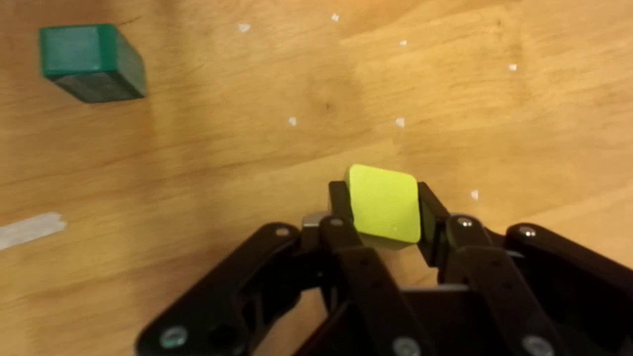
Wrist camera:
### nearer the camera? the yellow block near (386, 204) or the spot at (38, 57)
yellow block near (386, 204)

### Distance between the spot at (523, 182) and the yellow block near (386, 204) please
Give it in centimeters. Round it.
15

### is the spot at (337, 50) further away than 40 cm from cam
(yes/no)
No

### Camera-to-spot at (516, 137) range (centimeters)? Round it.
26

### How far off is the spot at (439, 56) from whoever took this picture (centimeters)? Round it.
26

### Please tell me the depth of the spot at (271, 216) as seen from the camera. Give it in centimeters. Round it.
23

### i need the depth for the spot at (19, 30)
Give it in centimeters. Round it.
24

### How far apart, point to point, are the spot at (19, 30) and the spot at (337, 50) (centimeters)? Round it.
21

